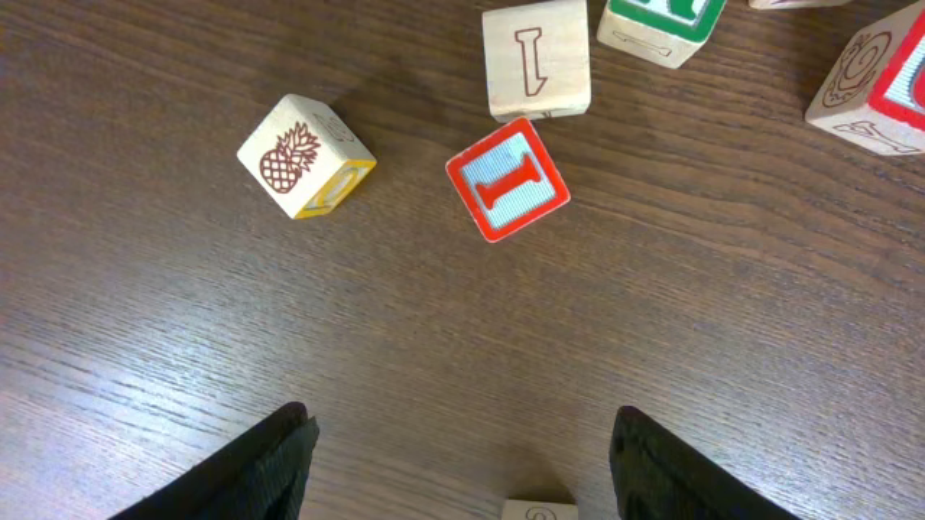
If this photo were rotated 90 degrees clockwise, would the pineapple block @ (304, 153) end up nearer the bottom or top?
top
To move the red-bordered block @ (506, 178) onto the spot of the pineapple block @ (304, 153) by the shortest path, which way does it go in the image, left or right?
left
